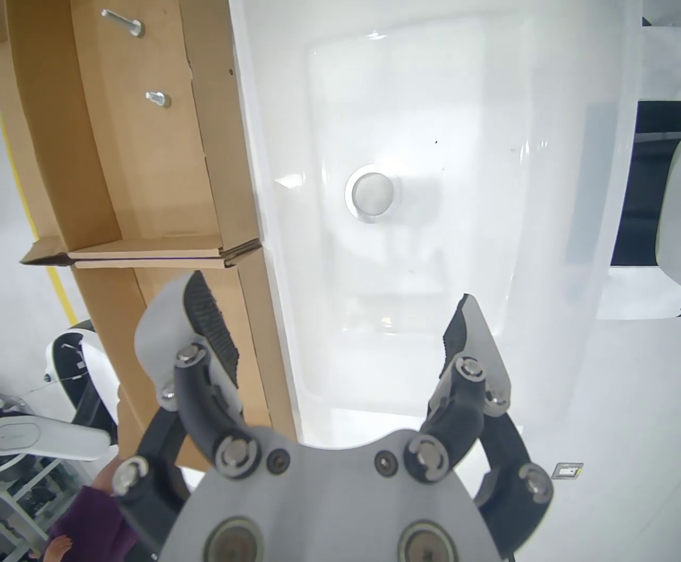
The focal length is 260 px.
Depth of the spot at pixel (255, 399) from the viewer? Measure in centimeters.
Close to 36.6 cm.
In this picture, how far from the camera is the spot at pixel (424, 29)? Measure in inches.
The camera is 7.0 in from the spot at pixel (424, 29).
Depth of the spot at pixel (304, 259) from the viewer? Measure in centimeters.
The depth is 27.2 cm.
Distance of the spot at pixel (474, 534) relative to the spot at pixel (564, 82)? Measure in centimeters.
27.6 cm or so.
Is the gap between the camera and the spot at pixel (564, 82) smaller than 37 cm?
Yes
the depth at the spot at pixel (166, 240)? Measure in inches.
Its depth is about 11.3 in.
